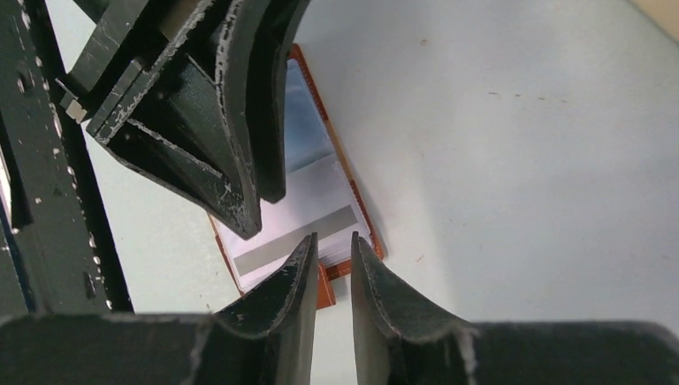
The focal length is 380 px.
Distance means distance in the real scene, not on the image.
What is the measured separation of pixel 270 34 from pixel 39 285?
25.5 centimetres

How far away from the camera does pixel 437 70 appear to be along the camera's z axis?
0.832 ft

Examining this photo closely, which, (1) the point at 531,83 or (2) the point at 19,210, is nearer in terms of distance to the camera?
(1) the point at 531,83

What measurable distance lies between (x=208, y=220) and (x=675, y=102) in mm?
319

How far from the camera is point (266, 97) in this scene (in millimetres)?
189

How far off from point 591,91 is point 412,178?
12.8 centimetres

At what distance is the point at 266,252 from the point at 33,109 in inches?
7.82

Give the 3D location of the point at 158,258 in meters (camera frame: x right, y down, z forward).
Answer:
(-0.129, 0.047, 0.270)

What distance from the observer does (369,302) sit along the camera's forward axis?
8.6 cm

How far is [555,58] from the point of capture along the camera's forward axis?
9.79 inches

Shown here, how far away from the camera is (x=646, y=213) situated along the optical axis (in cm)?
24.8

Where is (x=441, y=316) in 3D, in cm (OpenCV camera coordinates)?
(2.1, 2.5, 7.7)

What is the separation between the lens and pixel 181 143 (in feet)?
0.544

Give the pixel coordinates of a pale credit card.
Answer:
[295,240]

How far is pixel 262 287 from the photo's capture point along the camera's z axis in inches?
3.63

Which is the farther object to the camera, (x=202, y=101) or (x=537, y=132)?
(x=537, y=132)

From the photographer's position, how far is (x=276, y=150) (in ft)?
0.668
